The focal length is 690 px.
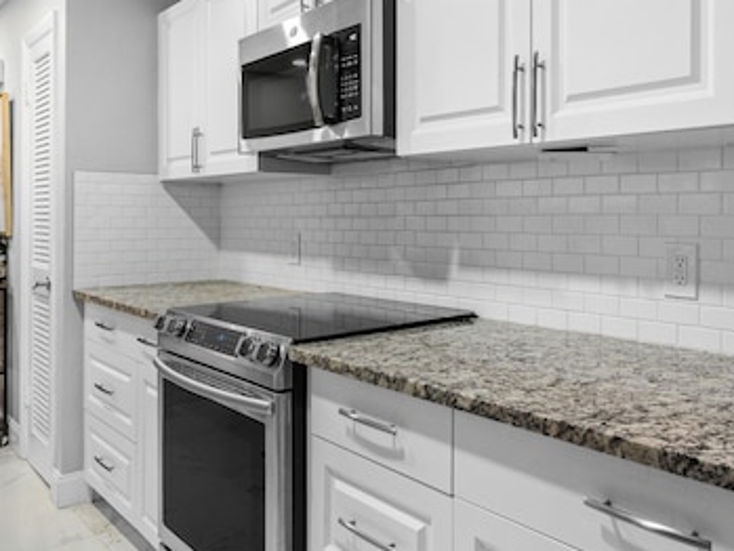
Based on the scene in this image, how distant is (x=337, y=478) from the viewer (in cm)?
159

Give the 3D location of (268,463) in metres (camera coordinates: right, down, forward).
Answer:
(-0.23, 0.45, 1.71)

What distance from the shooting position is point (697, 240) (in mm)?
1548

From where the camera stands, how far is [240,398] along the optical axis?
1788mm

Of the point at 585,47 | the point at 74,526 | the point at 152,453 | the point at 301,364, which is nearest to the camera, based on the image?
the point at 585,47

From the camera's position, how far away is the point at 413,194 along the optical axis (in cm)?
235

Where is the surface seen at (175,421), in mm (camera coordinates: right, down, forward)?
(-571, 437, 2174)

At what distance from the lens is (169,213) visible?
10.9ft

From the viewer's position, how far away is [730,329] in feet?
4.89

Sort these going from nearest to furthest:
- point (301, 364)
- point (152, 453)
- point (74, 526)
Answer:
point (301, 364), point (152, 453), point (74, 526)

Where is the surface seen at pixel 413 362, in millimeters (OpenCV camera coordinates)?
(101, 182, 1458)

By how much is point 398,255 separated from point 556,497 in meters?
1.41

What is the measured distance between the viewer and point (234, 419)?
1847mm

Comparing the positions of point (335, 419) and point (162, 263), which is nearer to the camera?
point (335, 419)

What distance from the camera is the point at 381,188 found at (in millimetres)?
2479

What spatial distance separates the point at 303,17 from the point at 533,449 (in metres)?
1.53

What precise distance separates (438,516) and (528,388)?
31cm

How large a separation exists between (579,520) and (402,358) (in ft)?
1.79

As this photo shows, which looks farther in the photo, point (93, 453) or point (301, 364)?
point (93, 453)

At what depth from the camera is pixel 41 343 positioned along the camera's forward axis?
3.38 meters

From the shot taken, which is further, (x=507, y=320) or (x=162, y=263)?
(x=162, y=263)

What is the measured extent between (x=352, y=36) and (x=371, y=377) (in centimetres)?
102

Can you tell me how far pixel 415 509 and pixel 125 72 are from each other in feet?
8.31
